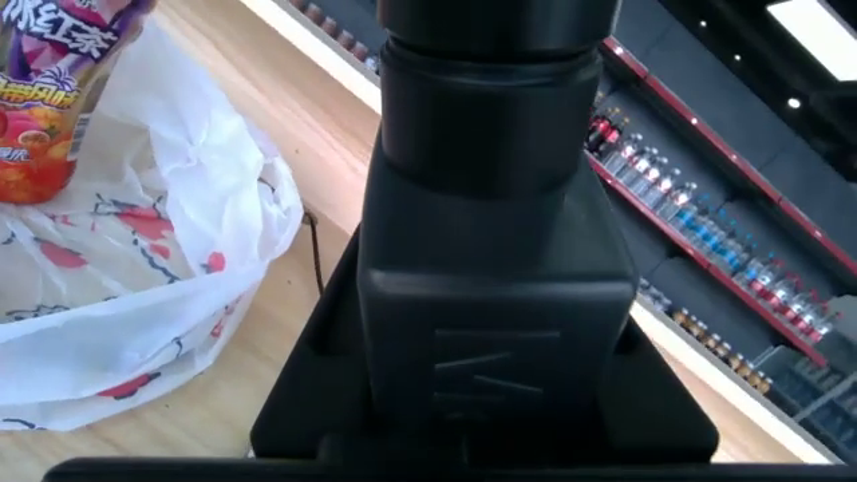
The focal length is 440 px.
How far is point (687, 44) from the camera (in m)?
2.057
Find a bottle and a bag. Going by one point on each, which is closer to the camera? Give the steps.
Bottle: pixel (617, 158), depth ≈ 209.9 cm
Bag: pixel (135, 259), depth ≈ 31.4 cm
Comparison: 31.4 < 209.9
Answer: bag
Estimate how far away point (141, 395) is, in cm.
22.9
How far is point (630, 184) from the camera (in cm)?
211.4
